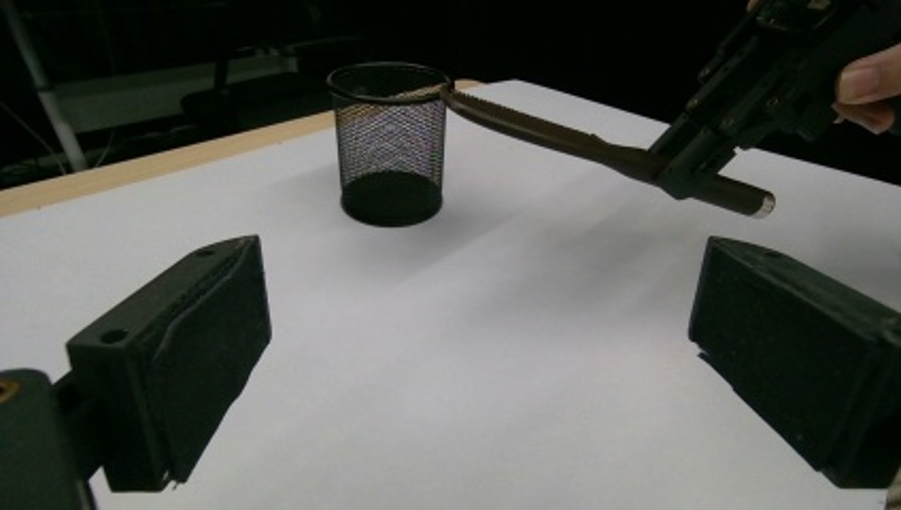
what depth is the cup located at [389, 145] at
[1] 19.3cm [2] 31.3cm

[2]

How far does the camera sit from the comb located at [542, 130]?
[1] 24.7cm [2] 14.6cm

[1]

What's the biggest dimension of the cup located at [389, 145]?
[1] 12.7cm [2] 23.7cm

[1]

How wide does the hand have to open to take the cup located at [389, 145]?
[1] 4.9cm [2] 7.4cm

[2]

